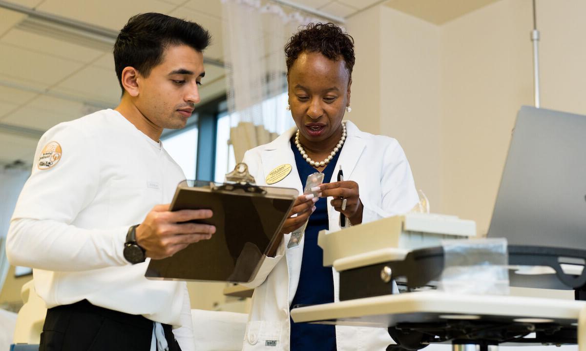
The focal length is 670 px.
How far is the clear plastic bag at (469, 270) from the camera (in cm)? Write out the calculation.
Edges: (438, 282), (509, 282)
Real span ≈ 10.9 cm
Apparent span = 509 - 438 = 71 px
Depth = focal length × real span / apparent span = 670 × 10.9 / 71 = 102.9 cm
